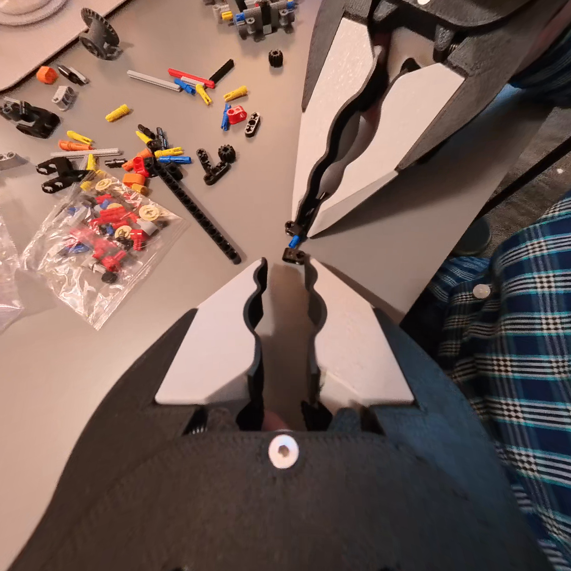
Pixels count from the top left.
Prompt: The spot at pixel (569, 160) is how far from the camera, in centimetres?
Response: About 105.5 cm.

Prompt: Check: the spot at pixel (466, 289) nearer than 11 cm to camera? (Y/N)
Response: N.

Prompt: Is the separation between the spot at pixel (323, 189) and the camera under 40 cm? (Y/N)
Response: Y.

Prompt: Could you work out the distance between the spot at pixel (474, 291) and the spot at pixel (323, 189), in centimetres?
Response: About 13.0 cm.

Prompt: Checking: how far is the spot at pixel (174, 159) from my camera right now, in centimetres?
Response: About 18.7 cm.

